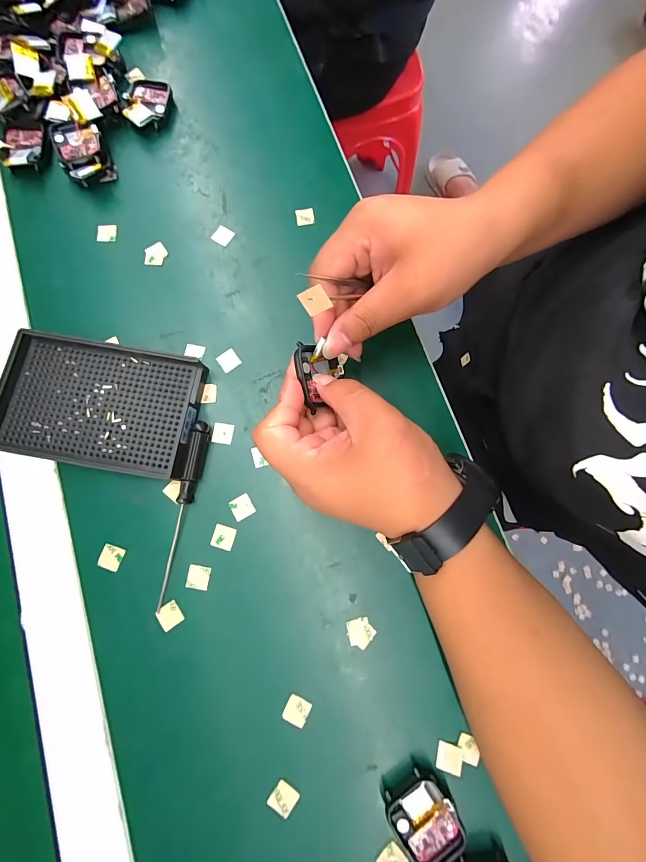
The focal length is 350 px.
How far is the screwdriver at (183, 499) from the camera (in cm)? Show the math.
Edge pixels: (202, 421), (159, 612)
Physical size across the view ≈ 14.1 cm
Apparent size = √((202 − 159)² + (612 − 421)²) = 196 px
Depth = focal length × physical size / apparent size = 350 × 14.1 / 196 = 25.2 cm
